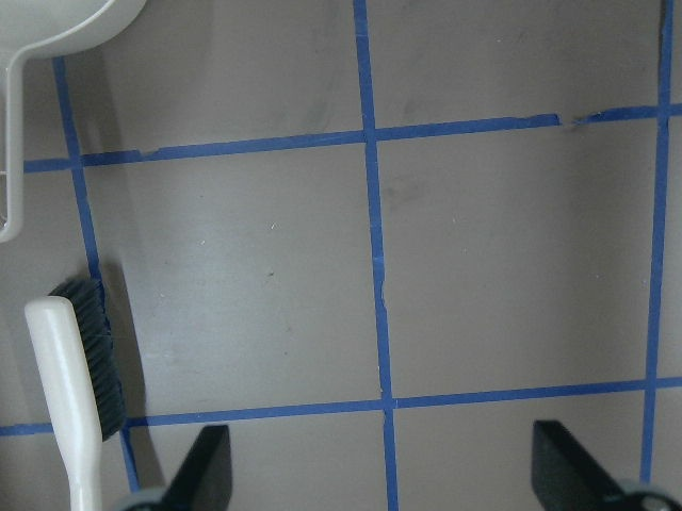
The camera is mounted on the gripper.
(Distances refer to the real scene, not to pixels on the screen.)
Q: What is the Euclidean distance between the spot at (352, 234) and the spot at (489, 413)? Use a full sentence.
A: Between the spot at (352, 234) and the spot at (489, 413), the distance is 21.0 cm.
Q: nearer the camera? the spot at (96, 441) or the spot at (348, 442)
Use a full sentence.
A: The spot at (96, 441) and the spot at (348, 442) differ in depth, and the closer of them is the spot at (96, 441).
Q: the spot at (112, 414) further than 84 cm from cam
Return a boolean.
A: false
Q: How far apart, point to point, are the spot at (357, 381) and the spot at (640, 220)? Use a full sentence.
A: The direct distance between the spot at (357, 381) and the spot at (640, 220) works out to 28.1 cm.
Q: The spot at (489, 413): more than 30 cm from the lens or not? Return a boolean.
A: true
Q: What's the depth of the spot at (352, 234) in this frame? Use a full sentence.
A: Along the camera's viewing axis, the spot at (352, 234) is 42.2 cm out.
